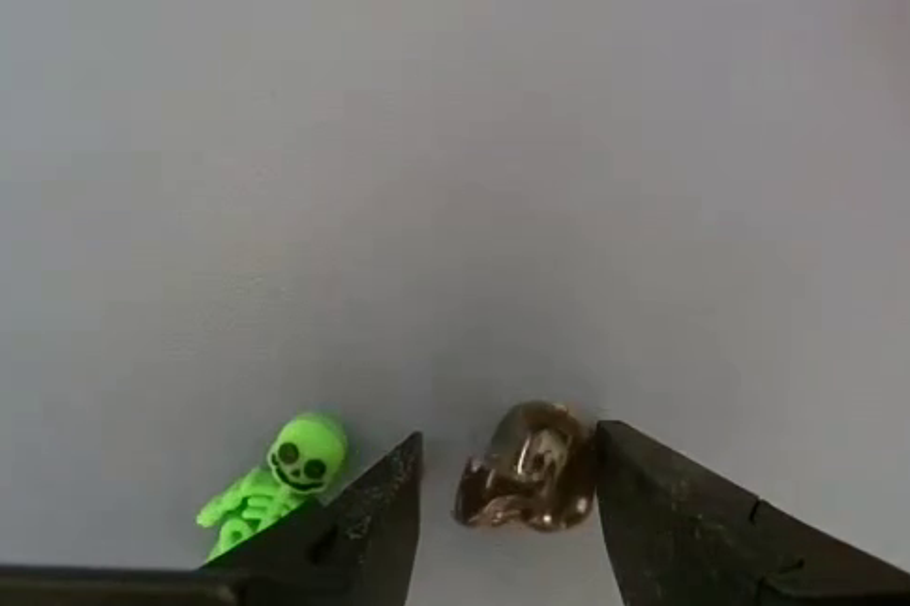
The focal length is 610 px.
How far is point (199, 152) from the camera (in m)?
0.099
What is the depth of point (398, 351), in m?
0.105
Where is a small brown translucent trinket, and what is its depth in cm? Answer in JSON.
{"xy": [530, 475], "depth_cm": 9.6}
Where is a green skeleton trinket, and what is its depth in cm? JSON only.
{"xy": [278, 486], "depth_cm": 9.7}
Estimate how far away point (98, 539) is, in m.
0.103
